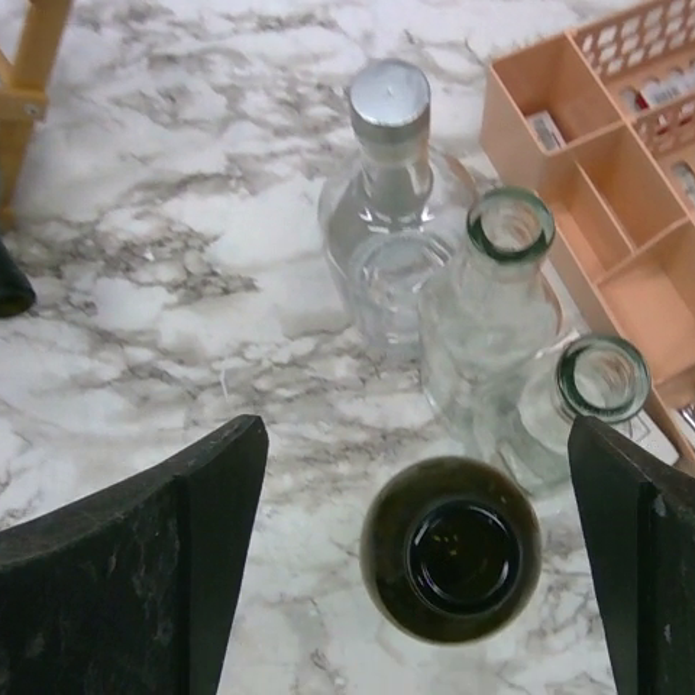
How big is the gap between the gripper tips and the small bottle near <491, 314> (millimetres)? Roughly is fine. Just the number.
108
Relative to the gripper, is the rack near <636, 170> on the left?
Nope
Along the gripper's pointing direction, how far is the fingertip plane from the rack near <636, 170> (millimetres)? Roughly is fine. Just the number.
290
